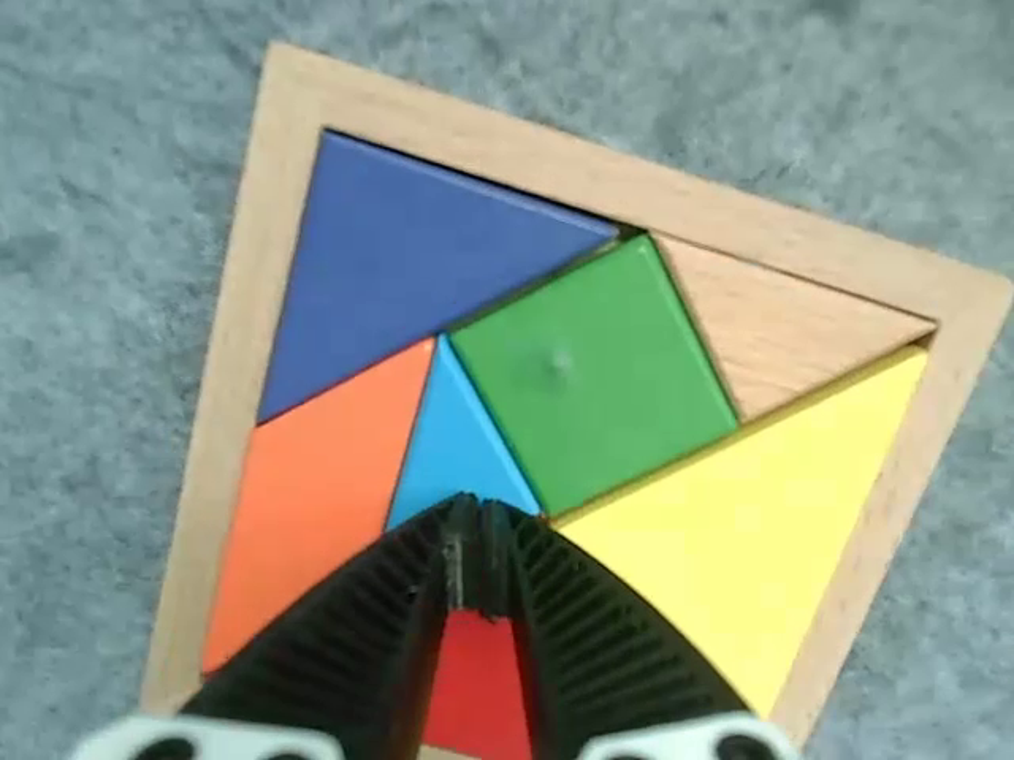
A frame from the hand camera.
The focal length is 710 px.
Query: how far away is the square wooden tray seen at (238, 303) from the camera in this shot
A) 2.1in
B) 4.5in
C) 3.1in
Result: B)
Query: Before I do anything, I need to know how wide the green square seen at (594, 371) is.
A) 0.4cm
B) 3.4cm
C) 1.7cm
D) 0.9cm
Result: B)
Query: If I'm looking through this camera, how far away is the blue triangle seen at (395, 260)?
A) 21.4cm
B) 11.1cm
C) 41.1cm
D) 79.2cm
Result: B)
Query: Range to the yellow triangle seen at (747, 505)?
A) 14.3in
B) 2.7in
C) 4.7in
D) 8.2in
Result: C)
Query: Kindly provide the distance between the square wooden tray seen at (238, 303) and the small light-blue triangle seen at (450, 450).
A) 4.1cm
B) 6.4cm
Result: A)
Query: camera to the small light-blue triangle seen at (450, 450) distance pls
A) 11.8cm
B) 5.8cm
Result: A)
